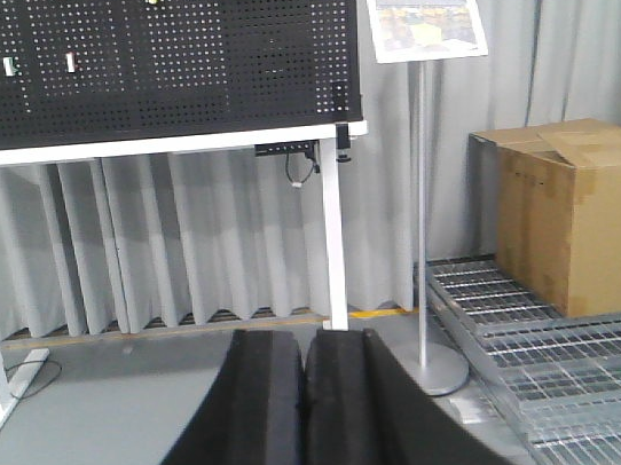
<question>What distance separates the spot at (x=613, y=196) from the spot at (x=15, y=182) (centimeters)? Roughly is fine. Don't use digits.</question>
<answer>One hundred ninety-one centimetres.</answer>
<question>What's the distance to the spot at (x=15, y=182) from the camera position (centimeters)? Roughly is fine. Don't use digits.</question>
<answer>Two hundred one centimetres.</answer>
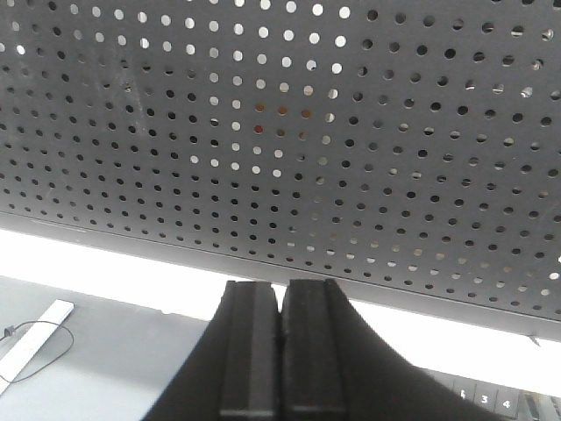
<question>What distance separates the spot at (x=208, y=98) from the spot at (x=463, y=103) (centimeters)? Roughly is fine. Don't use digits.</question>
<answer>Sixteen centimetres.</answer>
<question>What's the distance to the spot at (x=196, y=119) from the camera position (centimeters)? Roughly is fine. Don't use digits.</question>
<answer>Thirty-one centimetres.</answer>
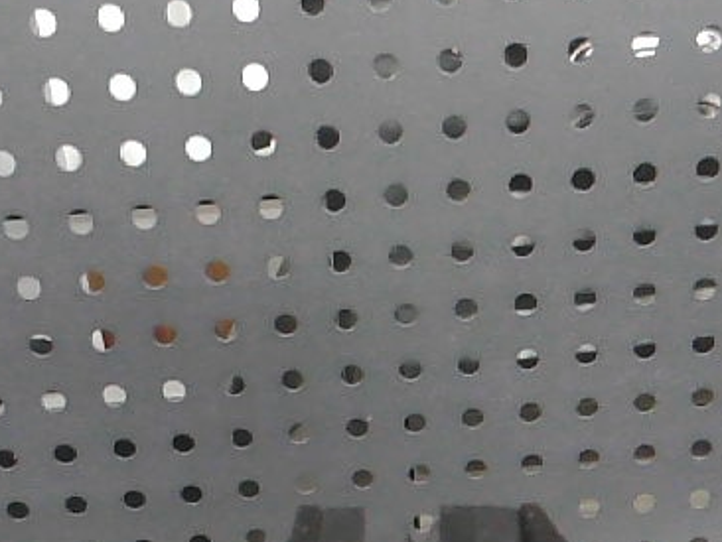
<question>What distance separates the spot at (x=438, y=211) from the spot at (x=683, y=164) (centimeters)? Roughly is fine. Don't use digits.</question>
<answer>Six centimetres.</answer>
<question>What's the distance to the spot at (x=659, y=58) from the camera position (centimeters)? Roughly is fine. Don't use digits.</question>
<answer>Twenty-four centimetres.</answer>
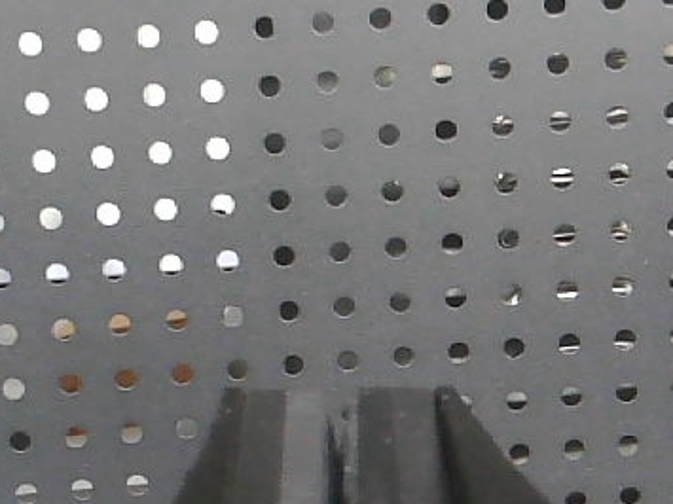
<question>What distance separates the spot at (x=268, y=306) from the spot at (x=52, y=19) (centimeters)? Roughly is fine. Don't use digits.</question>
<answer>Ten centimetres.</answer>
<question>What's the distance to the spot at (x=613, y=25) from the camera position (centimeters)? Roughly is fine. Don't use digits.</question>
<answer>Twenty-five centimetres.</answer>
